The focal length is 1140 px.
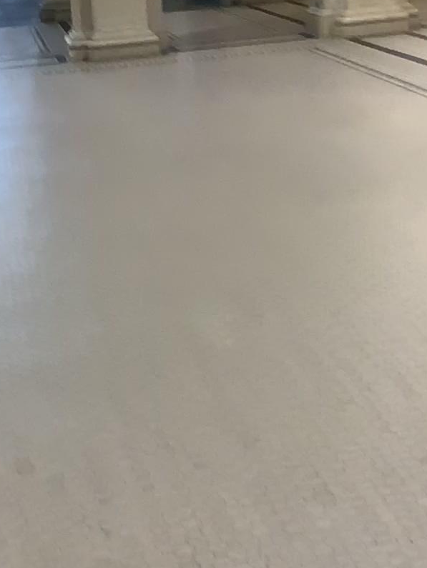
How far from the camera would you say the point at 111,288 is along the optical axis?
14.8ft

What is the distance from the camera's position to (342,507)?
2907 millimetres

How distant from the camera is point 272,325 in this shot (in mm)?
4087

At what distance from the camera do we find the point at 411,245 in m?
4.87

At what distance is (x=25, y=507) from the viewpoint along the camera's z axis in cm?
295

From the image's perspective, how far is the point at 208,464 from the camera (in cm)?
314
